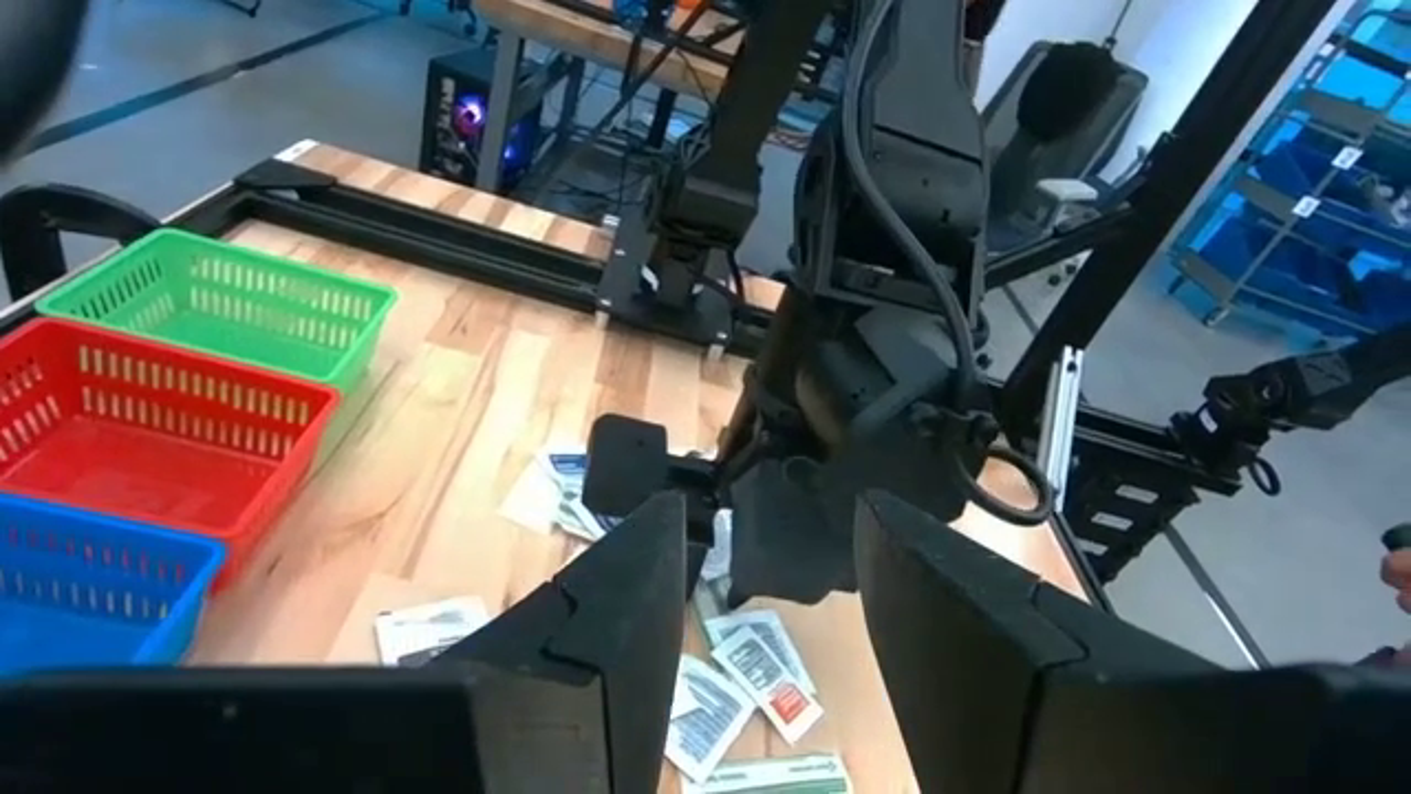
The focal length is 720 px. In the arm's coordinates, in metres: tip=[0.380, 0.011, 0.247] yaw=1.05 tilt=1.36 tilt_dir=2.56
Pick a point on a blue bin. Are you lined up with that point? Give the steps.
Blue bin: pixel (104, 576)
Going straight down, the gripper lands: below the image
Error right in the image ≈ -0.223 m
Error up in the image ≈ 0.133 m
Image right, in the arm's axes = (cos(yaw), sin(yaw)) = (cos(1.05), sin(1.05)) = (0.498, 0.867)
Image up, in the arm's axes = (-sin(yaw), cos(yaw)) = (-0.867, 0.498)
Move = error right · image right + error up · image up = -0.223 · (0.498, 0.867) + 0.133 · (-0.867, 0.498) = (-0.226, -0.127) m
New position = tip + move = (0.380, 0.011) + (-0.226, -0.127) = (0.154, -0.116) m
Distance to move = √((-0.226)² + (-0.127)²) = 0.259 m
Lined up (within 0.02 m)? 0.259 ≥ 0.02, so no
